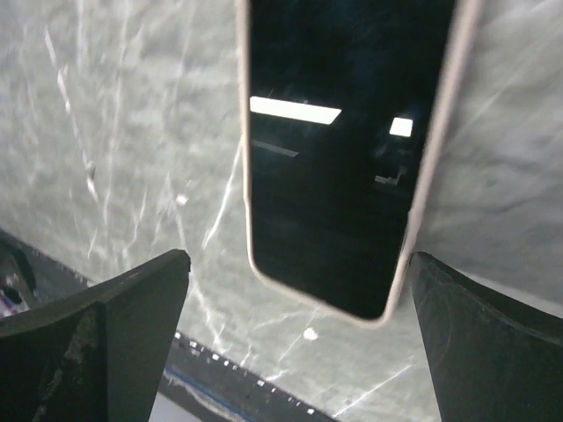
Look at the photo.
In terms of distance to the camera, which is greater: the spot at (196,192) or the spot at (168,328)? Answer: The spot at (196,192).
Between the spot at (315,325) and the spot at (13,178), what's closest to the camera? Answer: The spot at (315,325).
Okay, the spot at (199,64) versus the spot at (46,26): which one's closer to the camera? Answer: The spot at (199,64).
For this image, determine the depth of the spot at (279,91). Round it. Spell it out. Answer: Fifteen centimetres.
How far does the spot at (168,328) sit from the spot at (279,91)? Round it. Spell it out. Answer: Ten centimetres.
Next, the distance between the spot at (199,64) and the spot at (315,325). Round it. Spell it out. Answer: Fifteen centimetres.
Straight-line distance, the spot at (196,192) to the spot at (13,178)? Round it. Spell it out. Answer: Twenty-two centimetres.
